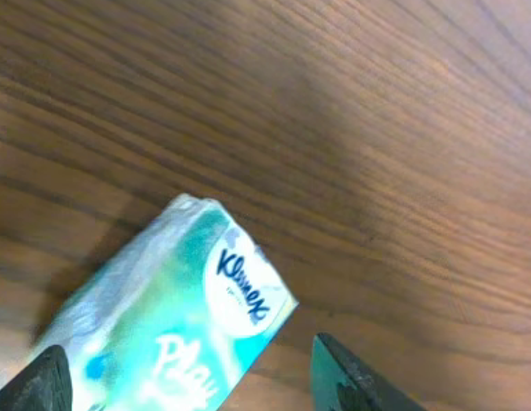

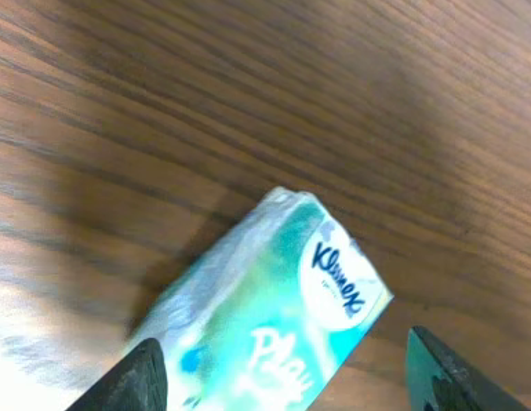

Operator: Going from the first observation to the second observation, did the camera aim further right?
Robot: No.
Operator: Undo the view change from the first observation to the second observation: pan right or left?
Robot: Right.
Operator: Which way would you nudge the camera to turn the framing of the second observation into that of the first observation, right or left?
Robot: Right.
